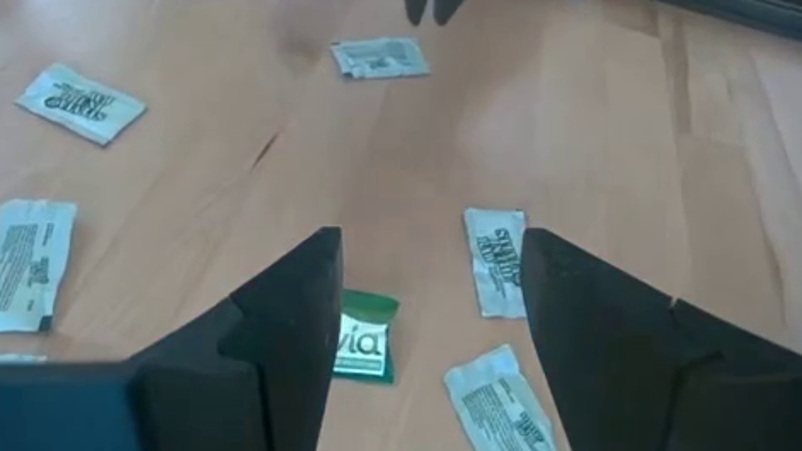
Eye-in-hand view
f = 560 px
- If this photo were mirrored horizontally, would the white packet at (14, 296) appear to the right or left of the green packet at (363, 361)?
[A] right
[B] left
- [A] right
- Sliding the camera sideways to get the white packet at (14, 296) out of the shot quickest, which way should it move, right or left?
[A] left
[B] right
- [B] right
